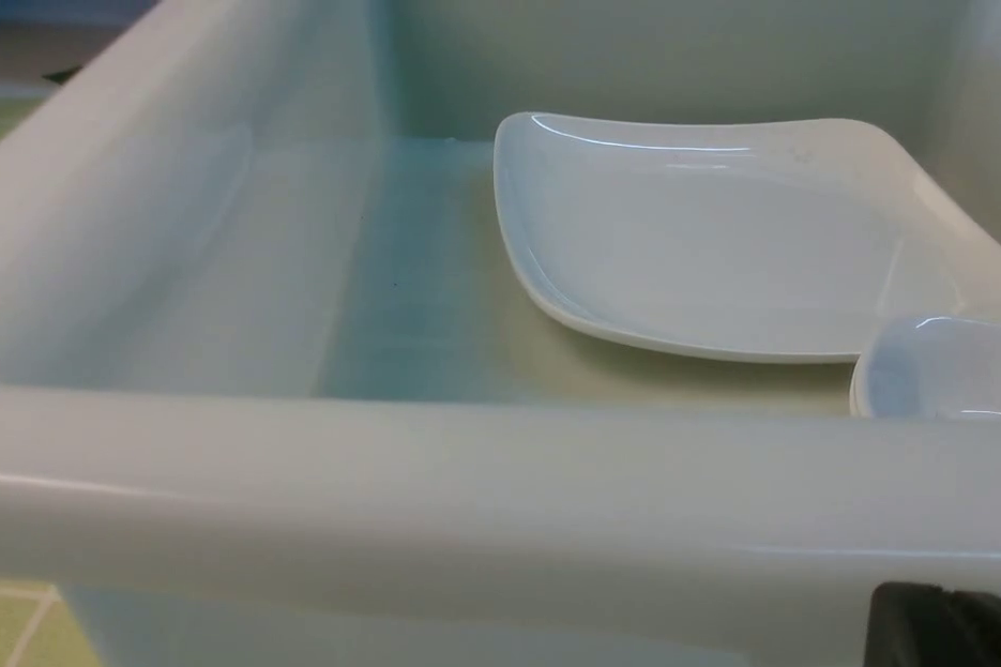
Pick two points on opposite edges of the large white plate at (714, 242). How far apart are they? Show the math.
True span ≈ 24.8 cm
Opposite edges: (503, 235), (999, 244)
Span in the image = sqrt((999 - 503)^2 + (244 - 235)^2) = 496 px
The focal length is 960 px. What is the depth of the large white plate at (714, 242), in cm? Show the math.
Depth = focal length * true span / span in the image = 960 * 24.8 / 496 = 48.0 cm
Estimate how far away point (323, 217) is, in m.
0.401
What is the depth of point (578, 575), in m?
0.124
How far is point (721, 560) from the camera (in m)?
0.123
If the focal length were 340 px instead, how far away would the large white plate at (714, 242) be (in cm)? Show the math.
Depth = focal length * true span / span in the image = 340 * 24.8 / 496 = 17.0 cm
